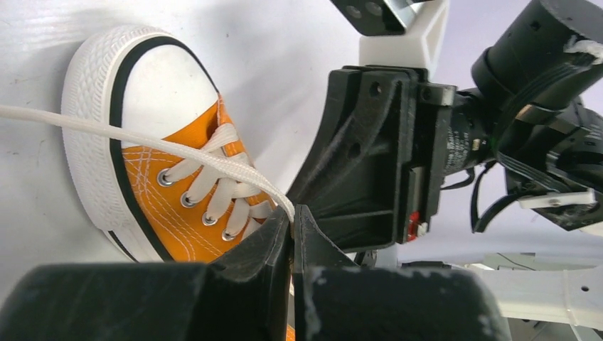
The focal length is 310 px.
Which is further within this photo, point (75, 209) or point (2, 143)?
point (75, 209)

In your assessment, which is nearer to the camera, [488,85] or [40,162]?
[40,162]

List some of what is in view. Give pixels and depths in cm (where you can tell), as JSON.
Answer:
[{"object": "toe cap", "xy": [153, 88], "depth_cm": 13.2}, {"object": "lace", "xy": [168, 147]}]

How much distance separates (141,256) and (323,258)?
118 millimetres

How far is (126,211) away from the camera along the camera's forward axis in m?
0.140

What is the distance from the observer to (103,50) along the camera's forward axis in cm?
12.3

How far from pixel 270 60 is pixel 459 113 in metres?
0.178

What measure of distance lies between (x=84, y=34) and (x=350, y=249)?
17.6 centimetres

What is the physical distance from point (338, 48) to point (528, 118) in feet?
1.028

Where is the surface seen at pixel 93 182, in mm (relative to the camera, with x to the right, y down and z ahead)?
(-92, 3, 132)

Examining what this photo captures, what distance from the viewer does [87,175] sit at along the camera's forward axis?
0.430 ft

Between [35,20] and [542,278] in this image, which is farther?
[542,278]

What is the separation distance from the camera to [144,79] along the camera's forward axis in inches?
5.09

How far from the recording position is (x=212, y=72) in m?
0.222

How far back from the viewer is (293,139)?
0.331 metres

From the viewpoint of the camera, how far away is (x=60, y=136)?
0.453 feet

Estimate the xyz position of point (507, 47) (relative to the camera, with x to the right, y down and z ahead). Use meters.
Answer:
(0.115, -0.072, 0.175)

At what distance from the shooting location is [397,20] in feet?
0.519
